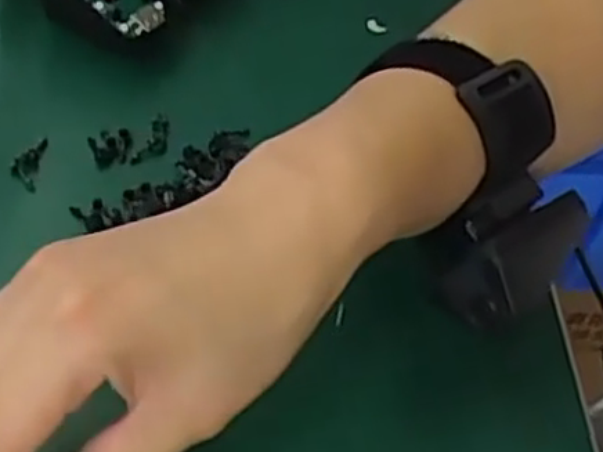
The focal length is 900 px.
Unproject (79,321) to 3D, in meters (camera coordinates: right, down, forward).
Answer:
(-0.053, 0.023, 0.213)

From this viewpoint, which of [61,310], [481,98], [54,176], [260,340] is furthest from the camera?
[54,176]

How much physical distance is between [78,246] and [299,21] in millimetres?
266

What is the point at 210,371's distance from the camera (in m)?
0.233

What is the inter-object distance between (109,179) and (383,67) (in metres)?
0.130

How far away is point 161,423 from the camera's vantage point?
239 millimetres

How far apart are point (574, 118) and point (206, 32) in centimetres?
18.2

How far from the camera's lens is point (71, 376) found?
21.5 centimetres

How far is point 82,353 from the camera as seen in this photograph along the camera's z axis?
214 mm

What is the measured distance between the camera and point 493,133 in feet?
0.995

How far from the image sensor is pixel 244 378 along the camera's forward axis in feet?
0.791

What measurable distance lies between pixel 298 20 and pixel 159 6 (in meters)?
0.082

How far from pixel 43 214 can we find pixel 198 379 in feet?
0.507

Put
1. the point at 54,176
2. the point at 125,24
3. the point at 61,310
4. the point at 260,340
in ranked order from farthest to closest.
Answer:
the point at 125,24, the point at 54,176, the point at 260,340, the point at 61,310

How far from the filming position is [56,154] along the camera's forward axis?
15.02 inches

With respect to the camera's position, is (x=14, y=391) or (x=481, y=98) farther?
(x=481, y=98)

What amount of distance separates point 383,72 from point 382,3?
0.247m

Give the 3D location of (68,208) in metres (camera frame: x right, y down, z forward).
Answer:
(-0.096, -0.007, 0.363)

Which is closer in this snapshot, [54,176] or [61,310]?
[61,310]

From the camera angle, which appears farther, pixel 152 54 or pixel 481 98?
pixel 152 54

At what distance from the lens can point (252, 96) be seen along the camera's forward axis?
467 mm

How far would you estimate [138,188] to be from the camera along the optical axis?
0.371 metres

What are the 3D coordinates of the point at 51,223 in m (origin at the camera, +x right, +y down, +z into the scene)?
(-0.101, -0.001, 0.359)
